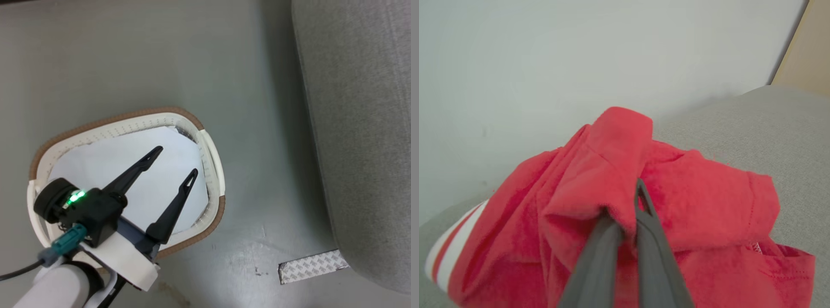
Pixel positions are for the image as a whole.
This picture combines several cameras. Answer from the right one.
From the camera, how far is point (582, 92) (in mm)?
407

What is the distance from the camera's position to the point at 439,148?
0.31 meters

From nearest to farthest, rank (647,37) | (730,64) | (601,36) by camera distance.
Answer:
(601,36), (647,37), (730,64)

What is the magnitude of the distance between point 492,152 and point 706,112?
393 mm

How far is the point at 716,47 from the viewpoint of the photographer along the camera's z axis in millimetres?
568

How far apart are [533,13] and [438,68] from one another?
14.2cm

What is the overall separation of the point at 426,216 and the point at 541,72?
1.040 ft

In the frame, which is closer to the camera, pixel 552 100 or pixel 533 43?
pixel 533 43

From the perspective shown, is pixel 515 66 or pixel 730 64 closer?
pixel 515 66

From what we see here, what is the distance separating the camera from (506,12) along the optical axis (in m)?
0.28

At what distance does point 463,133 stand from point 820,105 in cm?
68.4

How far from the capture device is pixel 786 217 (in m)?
0.20

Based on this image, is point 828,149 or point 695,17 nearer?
point 828,149

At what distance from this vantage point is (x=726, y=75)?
674mm

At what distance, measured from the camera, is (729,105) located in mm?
428

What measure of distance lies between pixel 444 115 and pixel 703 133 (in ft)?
1.25

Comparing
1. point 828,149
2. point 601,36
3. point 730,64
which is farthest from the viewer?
point 730,64

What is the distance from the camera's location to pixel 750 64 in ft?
2.37

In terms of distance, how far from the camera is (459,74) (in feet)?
0.93

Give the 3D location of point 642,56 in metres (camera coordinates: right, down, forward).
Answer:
(0.037, -0.200, 0.444)

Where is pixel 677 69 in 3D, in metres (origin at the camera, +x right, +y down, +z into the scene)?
(0.129, -0.208, 0.522)

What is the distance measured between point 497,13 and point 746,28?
63.5 centimetres

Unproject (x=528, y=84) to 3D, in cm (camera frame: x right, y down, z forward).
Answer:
(-15.3, -11.1, 34.3)
